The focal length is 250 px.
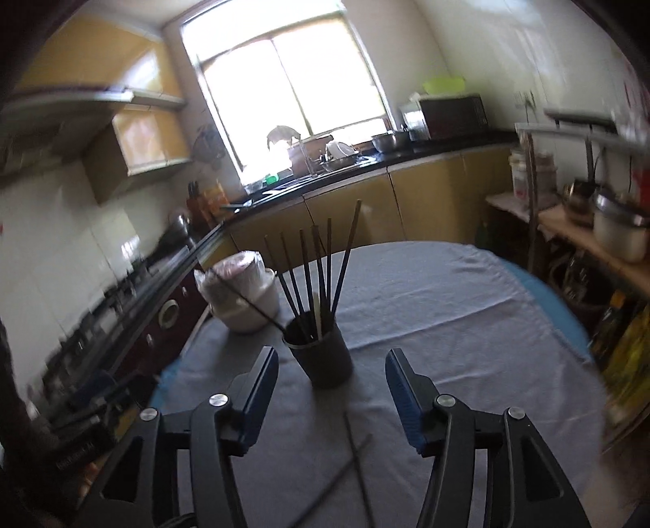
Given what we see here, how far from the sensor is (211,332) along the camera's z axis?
0.629 metres

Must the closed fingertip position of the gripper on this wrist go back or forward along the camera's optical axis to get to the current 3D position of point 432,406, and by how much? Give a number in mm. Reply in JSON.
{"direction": "back", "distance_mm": 54}

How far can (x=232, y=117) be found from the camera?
138.9 centimetres

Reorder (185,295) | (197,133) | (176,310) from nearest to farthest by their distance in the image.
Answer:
(176,310) < (185,295) < (197,133)

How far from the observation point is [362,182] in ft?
3.618

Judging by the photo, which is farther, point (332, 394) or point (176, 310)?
point (176, 310)

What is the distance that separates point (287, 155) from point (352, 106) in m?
0.588

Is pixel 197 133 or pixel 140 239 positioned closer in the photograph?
pixel 140 239

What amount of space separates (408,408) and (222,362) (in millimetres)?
516

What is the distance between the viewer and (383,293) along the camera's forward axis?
0.520 m

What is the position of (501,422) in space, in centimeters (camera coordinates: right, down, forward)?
(6.3, 5.0, 6.5)

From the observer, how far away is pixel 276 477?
0.849ft

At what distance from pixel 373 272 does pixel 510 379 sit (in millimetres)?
406

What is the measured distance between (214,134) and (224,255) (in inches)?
39.71

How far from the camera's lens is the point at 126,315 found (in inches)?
20.44

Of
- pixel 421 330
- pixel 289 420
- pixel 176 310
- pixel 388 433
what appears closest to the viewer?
pixel 388 433

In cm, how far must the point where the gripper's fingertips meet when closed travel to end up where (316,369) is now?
23.1

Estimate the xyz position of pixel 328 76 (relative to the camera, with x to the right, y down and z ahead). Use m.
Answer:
(-0.010, -1.449, 1.277)

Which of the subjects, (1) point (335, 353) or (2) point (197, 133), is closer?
(1) point (335, 353)

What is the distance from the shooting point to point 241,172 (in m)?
1.595

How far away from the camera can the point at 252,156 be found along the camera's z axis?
5.126ft

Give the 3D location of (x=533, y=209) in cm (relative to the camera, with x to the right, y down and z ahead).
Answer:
(64.7, -24.5, 56.9)

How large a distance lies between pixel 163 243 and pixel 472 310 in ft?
5.225

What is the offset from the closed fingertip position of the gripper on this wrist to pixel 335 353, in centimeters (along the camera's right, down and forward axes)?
(0.7, 5.7, 21.0)

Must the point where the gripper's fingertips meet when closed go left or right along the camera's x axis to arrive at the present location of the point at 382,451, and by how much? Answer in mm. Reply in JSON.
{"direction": "right", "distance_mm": 64}

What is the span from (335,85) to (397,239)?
1187 mm

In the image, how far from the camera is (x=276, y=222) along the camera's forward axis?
1.186 meters
